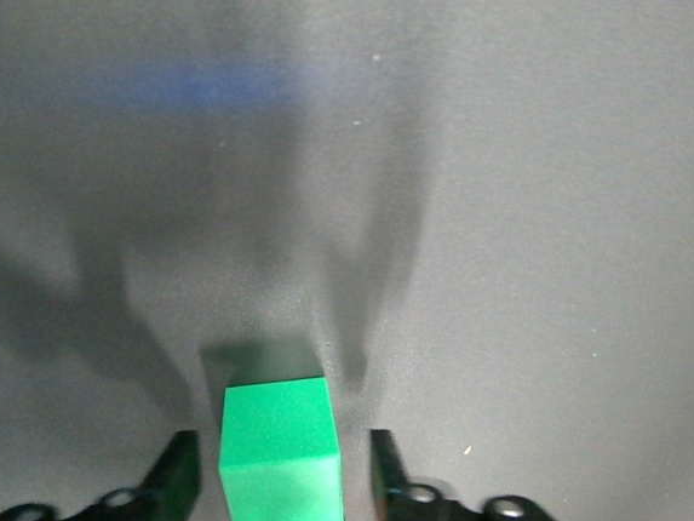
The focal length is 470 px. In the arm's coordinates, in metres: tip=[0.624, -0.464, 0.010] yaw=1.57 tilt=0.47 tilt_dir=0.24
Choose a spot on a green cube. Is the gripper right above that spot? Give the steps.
Green cube: pixel (279, 463)
Where the gripper would land: (284, 473)
Error right in the picture ~ -0.001 m
Error up in the picture ~ 0.028 m
Picture right, in the arm's axes = (cos(yaw), sin(yaw)) = (cos(1.57), sin(1.57)) = (0.001, 1.000)
Picture up, in the arm's axes = (-sin(yaw), cos(yaw)) = (-1.000, 0.001)
Move = error right * picture right + error up * picture up = -0.001 * (0.001, 1.000) + 0.028 * (-1.000, 0.001) = (-0.028, -0.001) m
New position = tip + move = (0.624, -0.464) + (-0.028, -0.001) = (0.596, -0.465) m
Length of the move = sqrt((-0.028)**2 + (-0.001)**2) = 0.028 m
Lined up (within 0.02 m)? 0.028 >= 0.02, so no
